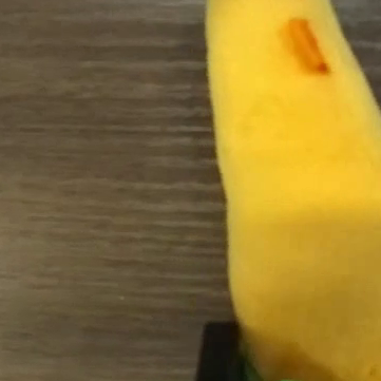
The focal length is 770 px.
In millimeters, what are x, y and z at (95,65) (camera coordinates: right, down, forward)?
(-21, -28, 185)

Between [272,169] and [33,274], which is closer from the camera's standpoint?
[272,169]

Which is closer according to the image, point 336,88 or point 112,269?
point 336,88

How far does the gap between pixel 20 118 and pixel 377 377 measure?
10.4 cm

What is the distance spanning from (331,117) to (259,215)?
0.075 feet

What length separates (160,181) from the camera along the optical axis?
0.186m

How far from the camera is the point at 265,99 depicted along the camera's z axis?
14.6cm

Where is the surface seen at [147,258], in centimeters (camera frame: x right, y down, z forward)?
(-1.0, 1.7, 19.0)

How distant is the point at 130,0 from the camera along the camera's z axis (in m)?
0.179

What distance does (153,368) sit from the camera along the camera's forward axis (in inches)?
7.65

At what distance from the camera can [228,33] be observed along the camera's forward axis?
0.492ft

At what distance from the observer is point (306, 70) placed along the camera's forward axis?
144mm

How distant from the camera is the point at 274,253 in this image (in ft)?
0.479

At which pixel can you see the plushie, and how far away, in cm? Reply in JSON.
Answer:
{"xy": [334, 183], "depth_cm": 14.2}

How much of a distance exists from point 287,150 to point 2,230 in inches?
3.35

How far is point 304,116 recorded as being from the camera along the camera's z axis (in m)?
0.143

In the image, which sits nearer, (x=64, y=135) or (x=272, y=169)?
(x=272, y=169)
